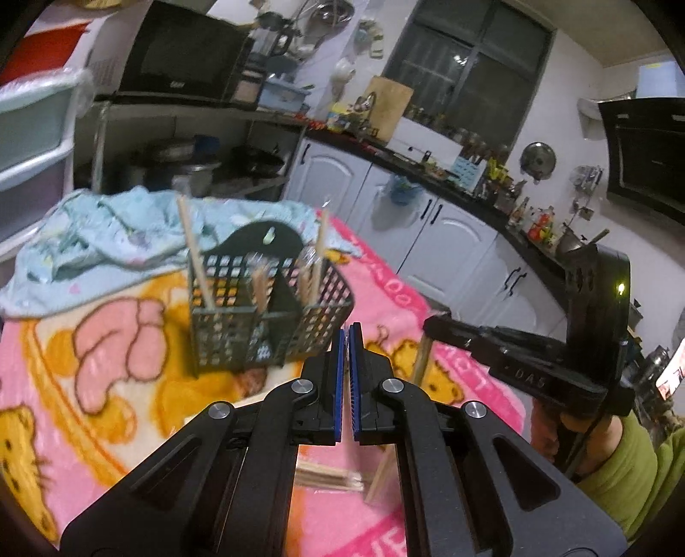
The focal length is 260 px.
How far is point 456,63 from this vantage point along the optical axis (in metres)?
1.469

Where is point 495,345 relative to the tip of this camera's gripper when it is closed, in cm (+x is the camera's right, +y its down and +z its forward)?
(9.9, 1.2, 1.5)

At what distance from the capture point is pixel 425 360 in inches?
7.84

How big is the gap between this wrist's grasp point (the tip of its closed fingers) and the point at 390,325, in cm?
33.0

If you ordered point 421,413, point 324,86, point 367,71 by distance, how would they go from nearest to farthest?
point 421,413
point 324,86
point 367,71

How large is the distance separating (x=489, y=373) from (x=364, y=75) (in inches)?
82.84

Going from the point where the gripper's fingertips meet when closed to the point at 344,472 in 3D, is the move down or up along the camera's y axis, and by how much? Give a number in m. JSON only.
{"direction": "down", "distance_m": 0.177}

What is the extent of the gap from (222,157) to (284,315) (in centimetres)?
140.9

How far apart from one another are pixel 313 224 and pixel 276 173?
0.880 metres

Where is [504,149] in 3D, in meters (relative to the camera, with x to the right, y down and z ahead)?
(1.211, -0.920, 1.551)

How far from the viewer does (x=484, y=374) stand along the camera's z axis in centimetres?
44.9

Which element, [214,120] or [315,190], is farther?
[315,190]

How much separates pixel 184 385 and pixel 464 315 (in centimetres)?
142.5

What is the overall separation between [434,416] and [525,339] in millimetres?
168

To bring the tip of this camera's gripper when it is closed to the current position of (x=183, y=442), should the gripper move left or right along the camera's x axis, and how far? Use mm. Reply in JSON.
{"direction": "left", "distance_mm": 40}

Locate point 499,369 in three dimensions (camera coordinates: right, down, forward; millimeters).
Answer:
(95, 59, 132)

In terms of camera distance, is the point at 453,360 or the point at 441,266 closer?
the point at 453,360

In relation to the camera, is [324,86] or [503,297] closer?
[503,297]

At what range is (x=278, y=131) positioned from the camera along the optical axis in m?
1.371

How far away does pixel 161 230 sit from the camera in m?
0.350

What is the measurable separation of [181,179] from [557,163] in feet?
7.738

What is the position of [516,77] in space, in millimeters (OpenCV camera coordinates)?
(1386, -1558, 1314)

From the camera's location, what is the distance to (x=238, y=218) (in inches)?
19.58

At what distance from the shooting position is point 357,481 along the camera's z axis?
216mm

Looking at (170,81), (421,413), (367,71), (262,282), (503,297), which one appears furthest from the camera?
(367,71)

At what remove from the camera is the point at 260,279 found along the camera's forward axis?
0.602 feet

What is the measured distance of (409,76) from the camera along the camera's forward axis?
1640mm
